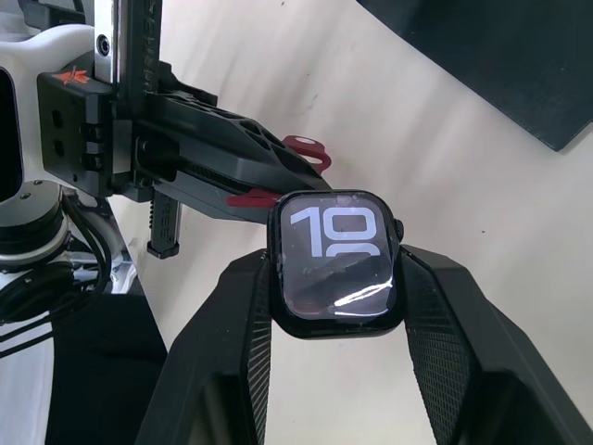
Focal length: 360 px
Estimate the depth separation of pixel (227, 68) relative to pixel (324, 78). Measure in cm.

7.9 cm

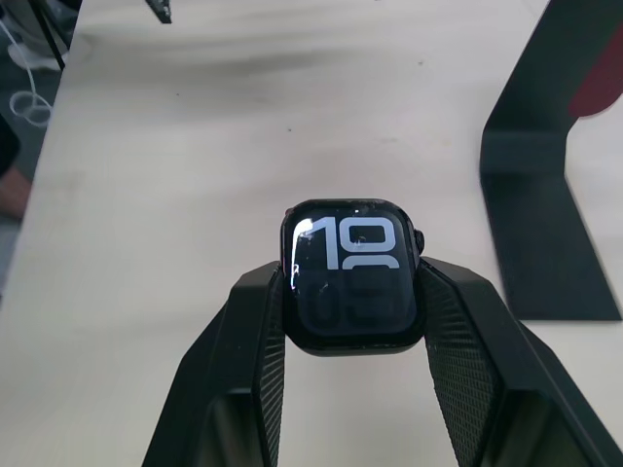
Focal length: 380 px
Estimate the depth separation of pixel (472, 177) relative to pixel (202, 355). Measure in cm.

16.3 cm

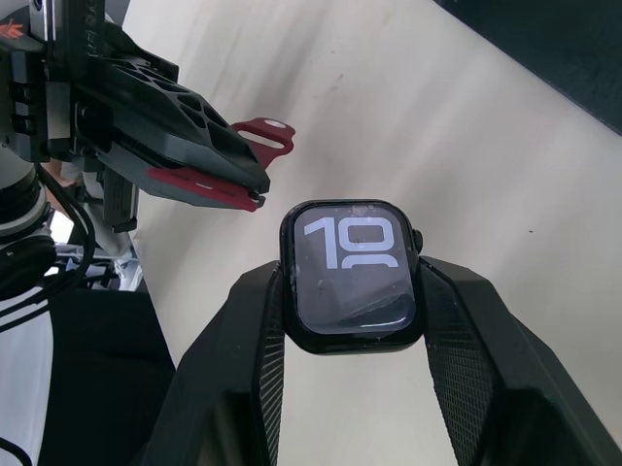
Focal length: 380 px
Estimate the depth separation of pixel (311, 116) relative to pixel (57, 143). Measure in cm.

7.5 cm

